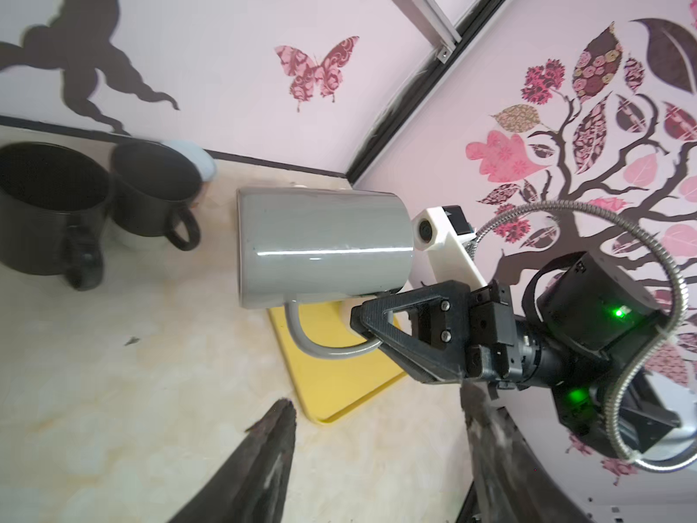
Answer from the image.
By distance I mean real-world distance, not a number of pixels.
The straight-line distance between the spot at pixel 535,371 and the spot at pixel 266,93 is 0.617 meters.
The straight-line distance between the spot at pixel 198,137 and the spot at pixel 251,31 is 0.205 meters.
The straight-line distance between the spot at pixel 96,98 and the spot at pixel 424,293 is 0.540 meters.
The distance between the lens and the spot at pixel 535,371 is 0.229 meters.
The spot at pixel 96,98 sits 0.454 meters from the camera.
Between the spot at pixel 74,74 and the spot at pixel 424,293, the nearer to the camera turns out to be the spot at pixel 424,293.
Comparing how far the spot at pixel 266,93 and the spot at pixel 251,31 are from the camera, the nearer is the spot at pixel 251,31.
Seen from the camera, the spot at pixel 198,137 lies at a depth of 0.580 meters.
